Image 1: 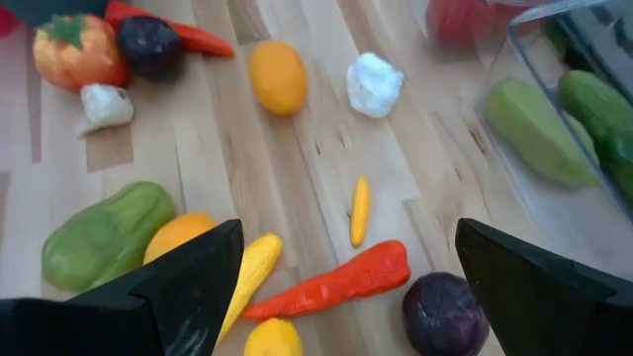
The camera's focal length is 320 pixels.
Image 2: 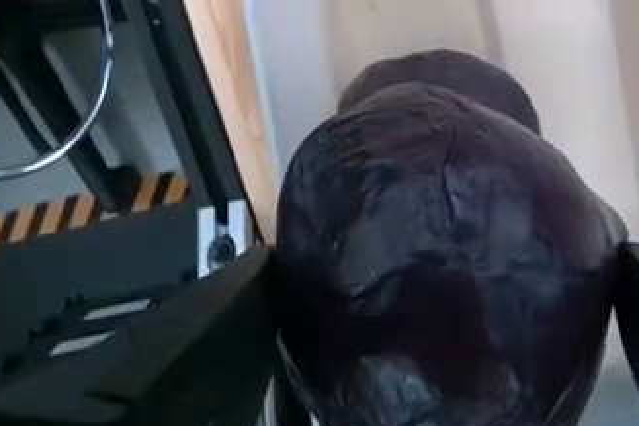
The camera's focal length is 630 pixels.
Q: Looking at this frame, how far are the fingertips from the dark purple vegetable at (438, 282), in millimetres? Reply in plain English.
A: The Euclidean distance from the gripper fingertips to the dark purple vegetable at (438, 282) is 22 millimeters.
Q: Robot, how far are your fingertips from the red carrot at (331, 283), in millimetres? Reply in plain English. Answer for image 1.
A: Measured from the fingertips, the red carrot at (331, 283) is 159 millimeters away.
